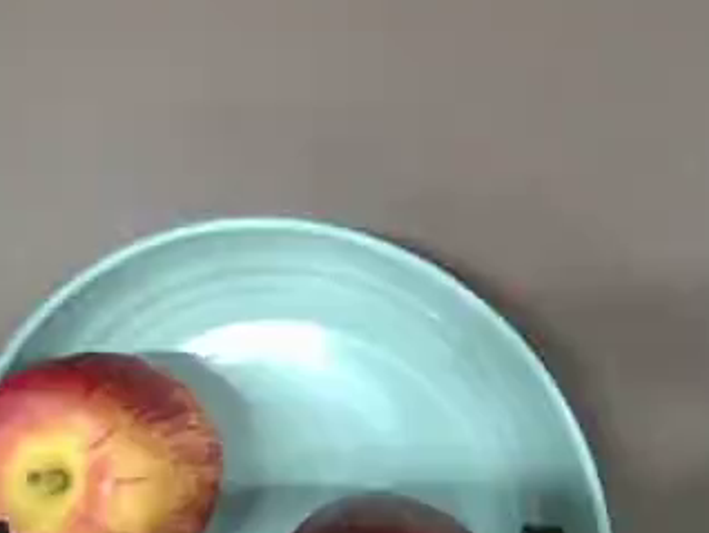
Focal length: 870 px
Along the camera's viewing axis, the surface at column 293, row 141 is 28.2 cm out.
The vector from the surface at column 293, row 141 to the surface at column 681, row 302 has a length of 13.0 cm.
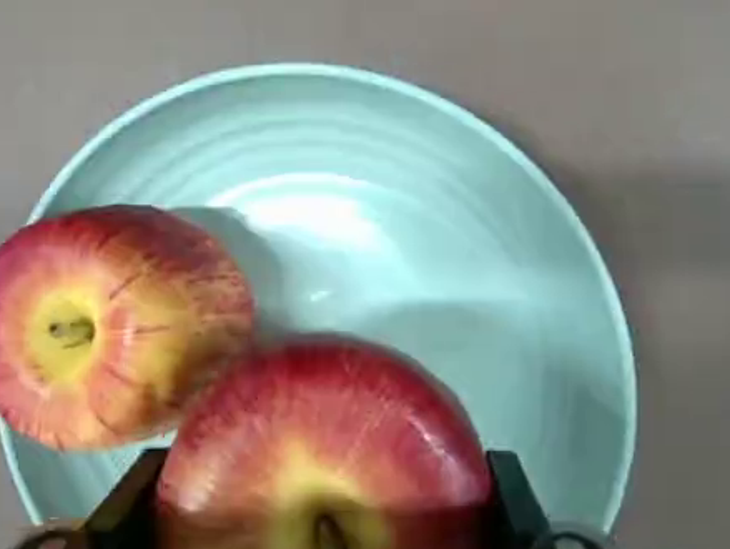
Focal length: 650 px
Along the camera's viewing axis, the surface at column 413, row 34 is 20.2 cm out.
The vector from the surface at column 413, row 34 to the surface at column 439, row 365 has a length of 10.5 cm.
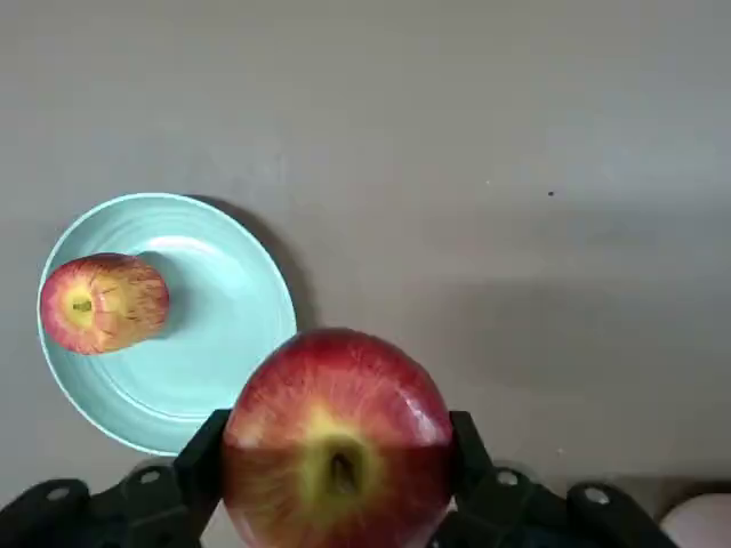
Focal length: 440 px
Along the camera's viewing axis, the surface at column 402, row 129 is 30.8 cm out.
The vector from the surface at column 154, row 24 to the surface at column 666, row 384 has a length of 44.9 cm.
